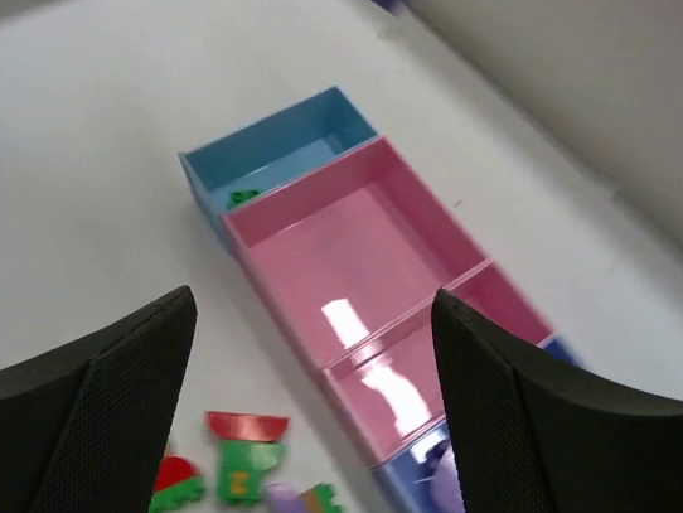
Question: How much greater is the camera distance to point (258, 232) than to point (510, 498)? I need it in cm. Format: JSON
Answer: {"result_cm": 37.2}

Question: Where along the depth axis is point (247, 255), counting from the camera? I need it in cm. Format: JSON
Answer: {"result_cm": 38.3}

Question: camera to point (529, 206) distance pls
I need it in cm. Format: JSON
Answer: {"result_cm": 52.1}

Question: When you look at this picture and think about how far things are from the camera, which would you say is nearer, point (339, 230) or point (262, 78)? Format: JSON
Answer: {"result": "point (339, 230)"}

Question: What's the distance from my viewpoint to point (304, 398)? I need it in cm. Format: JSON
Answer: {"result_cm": 41.3}

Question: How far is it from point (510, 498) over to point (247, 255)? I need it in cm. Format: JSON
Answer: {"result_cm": 31.8}

